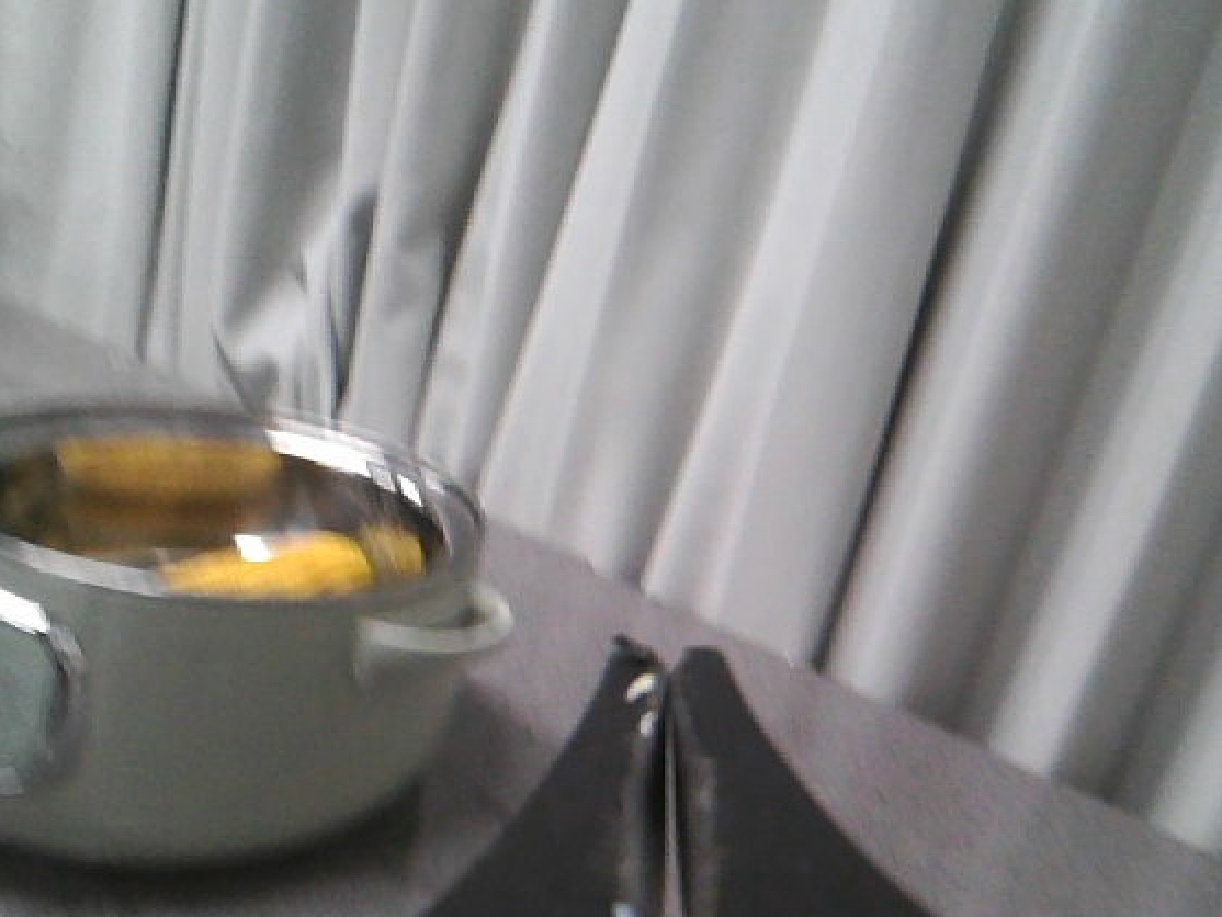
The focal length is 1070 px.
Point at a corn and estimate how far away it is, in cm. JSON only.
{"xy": [161, 468], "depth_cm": 57.1}
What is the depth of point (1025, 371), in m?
0.732
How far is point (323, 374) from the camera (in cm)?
102.0
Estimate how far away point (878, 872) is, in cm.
7.3
